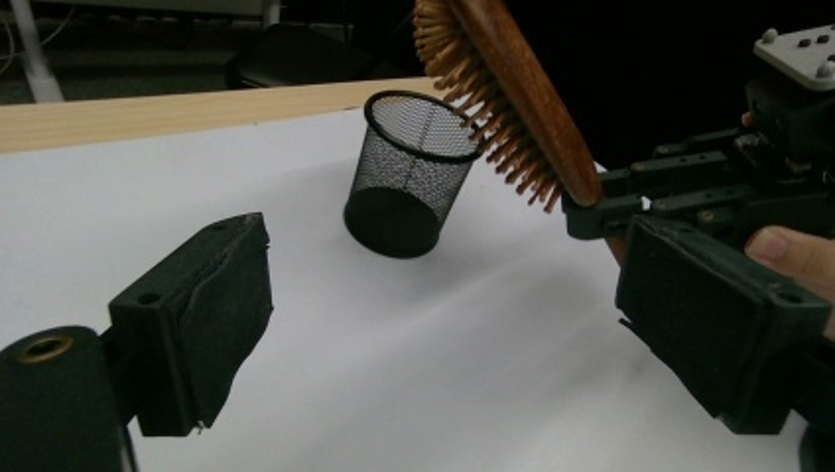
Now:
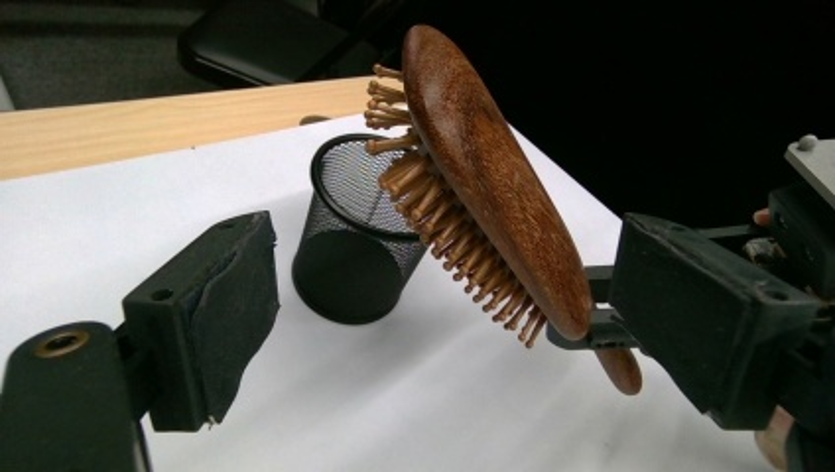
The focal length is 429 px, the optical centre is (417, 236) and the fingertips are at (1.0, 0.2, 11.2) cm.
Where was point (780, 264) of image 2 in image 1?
[765, 149]
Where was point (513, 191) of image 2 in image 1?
[526, 62]
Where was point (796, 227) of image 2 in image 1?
[769, 107]
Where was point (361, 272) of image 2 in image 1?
[403, 217]
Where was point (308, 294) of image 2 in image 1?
[358, 232]
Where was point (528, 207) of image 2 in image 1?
[538, 78]
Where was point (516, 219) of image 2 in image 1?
[531, 81]
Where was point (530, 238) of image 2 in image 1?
[541, 98]
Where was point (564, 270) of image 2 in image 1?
[570, 133]
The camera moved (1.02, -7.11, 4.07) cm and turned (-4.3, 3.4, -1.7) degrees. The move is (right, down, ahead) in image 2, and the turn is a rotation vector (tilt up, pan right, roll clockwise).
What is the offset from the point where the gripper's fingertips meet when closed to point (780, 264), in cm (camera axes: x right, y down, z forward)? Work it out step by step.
Match in image 1: (765, 149)
Lens distortion: small
Without the rotation = (765, 149) rotated by (4.3, -3.4, 1.7) degrees = (733, 129)
Disparity in y = 129 - 264 = -135 px
Pixels from centre = 129 - 236 = -107 px
Depth = (focal length · move down - pixels from centre · move ahead) / disparity = (429 · (-7.11) - (-107) · 4.07) / (-135) = (-3050.19 - (-435.49)) / (-135) = -2614.7 / (-135) = 19.4 cm
Right of the camera ≈ 16.6 cm
Down from the camera ≈ 1.3 cm
Offset = (right, down, depth) - fingertips = (16.6, 1.3, 19.4) - (1.0, 0.2, 11.2) = (15.6, 1.1, 8.2) cm
Between the fingers? no
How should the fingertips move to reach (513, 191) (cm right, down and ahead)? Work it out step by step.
Match in image 1: (526, 62)
Lens distortion: small
Without the rotation = (526, 62) rotated by (4.3, -3.4, 1.7) degrees = (508, 29)
Disparity in y = 29 - 191 = -162 px
Pixels from centre = 29 - 236 = -207 px
Depth = (focal length · move down - pixels from centre · move ahead) / disparity = (429 · (-7.11) - (-207) · 4.07) / (-162) = (-3050.19 - (-842.49)) / (-162) = -2207.7 / (-162) = 13.6 cm
Right of the camera = (x - centre x) · depth / focal length = (513 - 417) · 13.6 / 429 = 3.0 cm
Down from the camera = (y - centre y) · depth / focal length = (191 - 236) · 13.6 / 429 = -1.4 cm
Offset = (right, down, depth) - fingertips = (3.0, -1.4, 13.6) - (1.0, 0.2, 11.2) = (2.0, -1.6, 2.4) cm
Between the fingers? no
